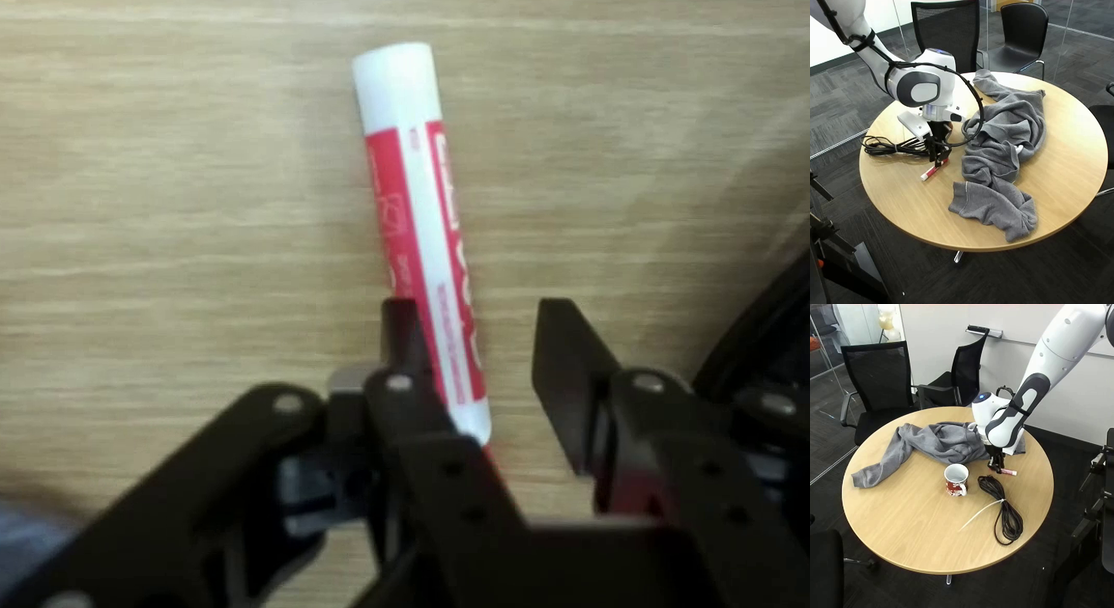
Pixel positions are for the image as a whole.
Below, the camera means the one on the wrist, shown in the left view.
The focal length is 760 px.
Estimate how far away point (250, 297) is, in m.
0.185
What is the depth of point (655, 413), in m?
0.117
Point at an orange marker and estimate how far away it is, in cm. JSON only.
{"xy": [416, 200], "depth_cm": 17.0}
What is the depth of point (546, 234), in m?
0.183
